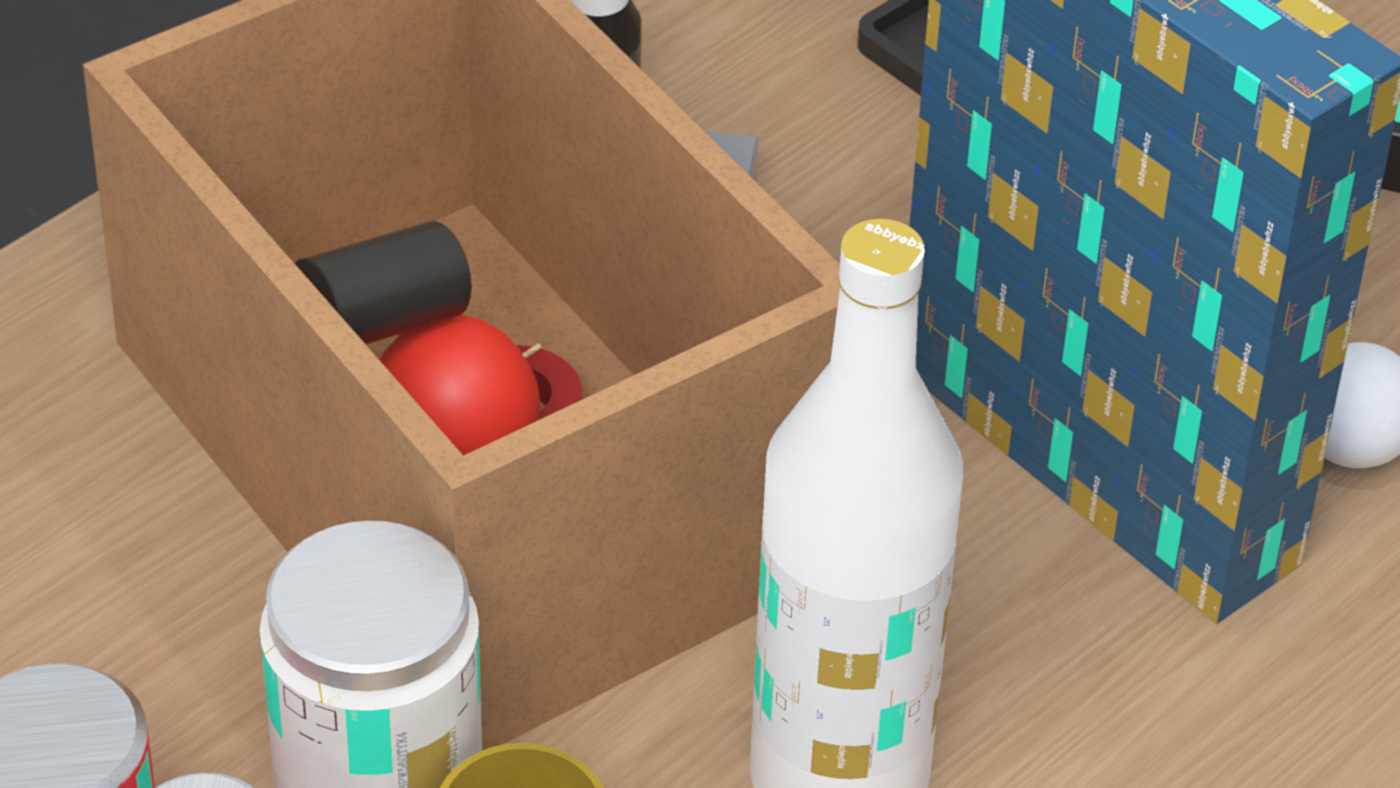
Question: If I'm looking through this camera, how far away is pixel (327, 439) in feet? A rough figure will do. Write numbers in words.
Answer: Five feet

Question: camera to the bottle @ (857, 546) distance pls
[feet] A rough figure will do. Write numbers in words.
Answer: Five feet

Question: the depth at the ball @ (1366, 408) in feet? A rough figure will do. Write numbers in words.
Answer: Five feet

